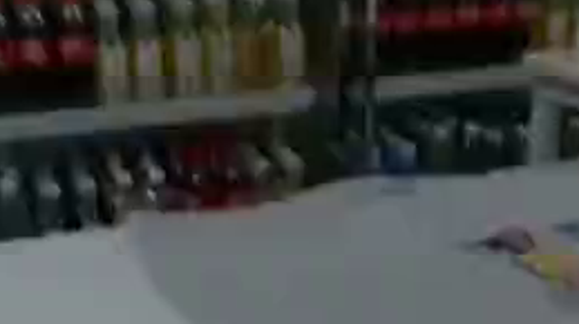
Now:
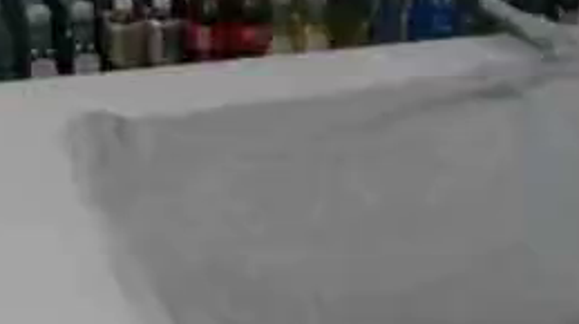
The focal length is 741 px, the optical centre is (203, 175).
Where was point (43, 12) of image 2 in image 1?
[54, 188]
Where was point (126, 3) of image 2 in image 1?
[125, 177]
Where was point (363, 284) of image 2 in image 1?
out of view
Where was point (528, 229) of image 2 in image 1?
out of view
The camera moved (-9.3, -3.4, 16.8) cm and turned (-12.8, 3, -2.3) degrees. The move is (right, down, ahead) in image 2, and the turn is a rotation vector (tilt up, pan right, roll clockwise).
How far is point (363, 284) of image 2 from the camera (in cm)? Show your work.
In image 1: out of view, so can't triangulate
Estimated depth ≈ 32.7 cm
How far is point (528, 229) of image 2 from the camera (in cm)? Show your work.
In image 1: out of view, so can't triangulate
Estimated depth ≈ 36.5 cm
